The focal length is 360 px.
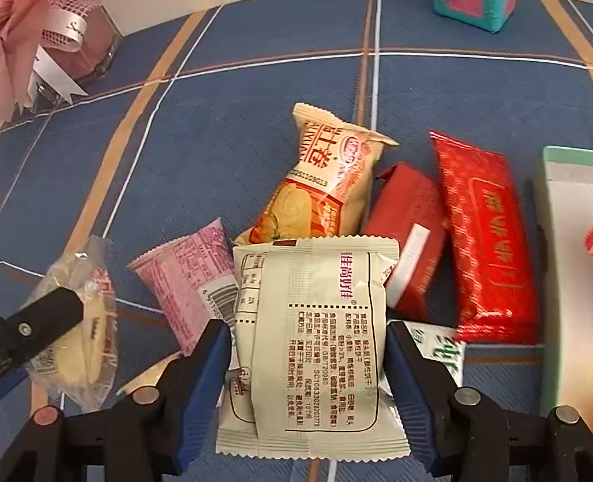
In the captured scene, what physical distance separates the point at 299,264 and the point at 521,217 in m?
0.137

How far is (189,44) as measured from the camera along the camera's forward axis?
0.351m

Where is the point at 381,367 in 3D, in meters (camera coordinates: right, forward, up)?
(0.027, 0.107, -0.041)

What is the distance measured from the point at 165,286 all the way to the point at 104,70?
0.378 m

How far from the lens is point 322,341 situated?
0.109m

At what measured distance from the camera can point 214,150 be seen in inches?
10.27

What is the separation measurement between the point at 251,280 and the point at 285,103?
0.607 feet

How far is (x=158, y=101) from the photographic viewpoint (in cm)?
31.1

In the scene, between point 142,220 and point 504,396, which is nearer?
point 504,396

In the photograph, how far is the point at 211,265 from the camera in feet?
0.607

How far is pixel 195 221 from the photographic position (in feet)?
0.782

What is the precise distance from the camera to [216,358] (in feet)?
0.322

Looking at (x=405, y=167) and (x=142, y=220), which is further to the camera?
(x=142, y=220)

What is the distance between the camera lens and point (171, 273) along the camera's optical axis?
0.600ft

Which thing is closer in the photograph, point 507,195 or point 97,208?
point 507,195

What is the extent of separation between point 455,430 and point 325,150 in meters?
0.150

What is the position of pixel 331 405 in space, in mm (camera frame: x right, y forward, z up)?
(11, 101, -51)
